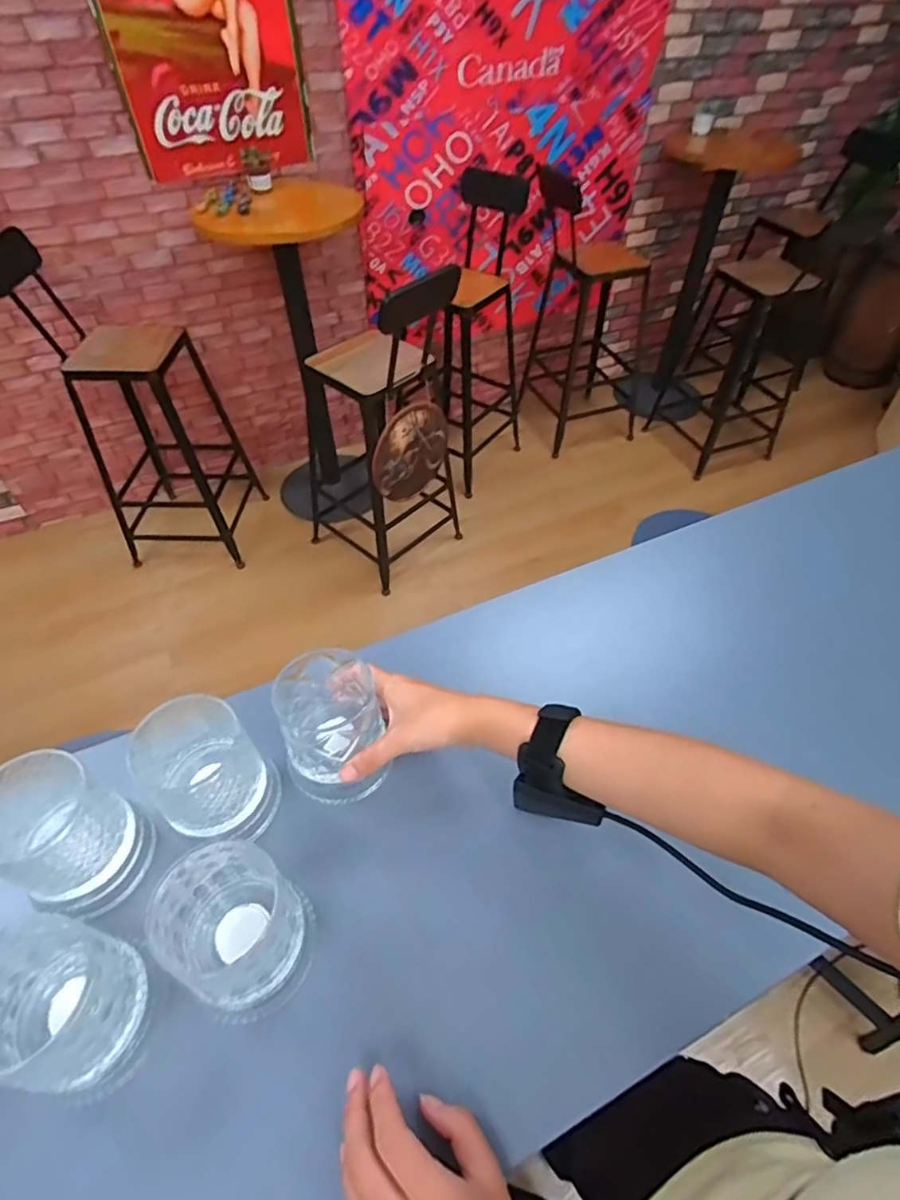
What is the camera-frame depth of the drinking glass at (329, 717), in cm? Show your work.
Edge pixels: (329, 649), (329, 804)
Real size across the view: about 12.5 cm
Size in pixels = 804 - 649 = 155 px
Focal length: about 590 px
Distance from the camera = focal length * real size / size in pixels = 590 * 12.5 / 155 = 47.6 cm
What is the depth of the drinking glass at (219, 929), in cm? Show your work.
Edge pixels: (174, 864), (288, 986)
Real size across the view: about 11.1 cm
Size in pixels = sqrt((288 - 174)^2 + (986 - 864)^2) = 167 px
Distance from the camera = focal length * real size / size in pixels = 590 * 11.1 / 167 = 39.2 cm
